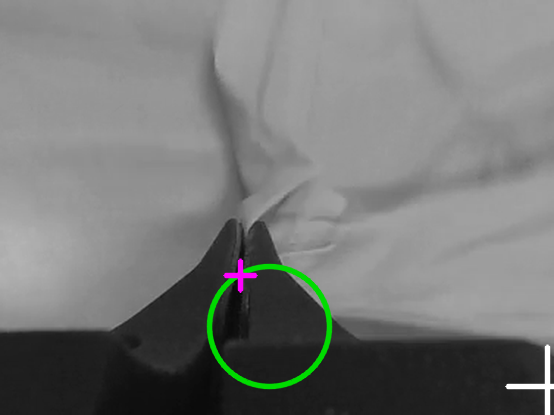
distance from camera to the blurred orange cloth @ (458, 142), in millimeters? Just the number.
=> 340
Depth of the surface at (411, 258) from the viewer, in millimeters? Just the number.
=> 304
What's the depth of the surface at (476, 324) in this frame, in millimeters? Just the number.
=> 315
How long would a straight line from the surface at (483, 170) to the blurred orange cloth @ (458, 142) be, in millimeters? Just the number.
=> 23
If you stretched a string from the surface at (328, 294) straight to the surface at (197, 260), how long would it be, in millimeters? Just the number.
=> 66
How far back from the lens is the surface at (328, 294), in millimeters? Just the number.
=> 286
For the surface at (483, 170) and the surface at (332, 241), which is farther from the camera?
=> surface at (483, 170)
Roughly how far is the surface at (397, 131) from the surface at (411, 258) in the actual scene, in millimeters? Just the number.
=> 74
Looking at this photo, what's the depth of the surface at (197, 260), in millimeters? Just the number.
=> 278
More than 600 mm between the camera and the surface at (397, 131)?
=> No
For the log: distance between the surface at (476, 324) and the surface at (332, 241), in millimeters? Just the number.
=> 96
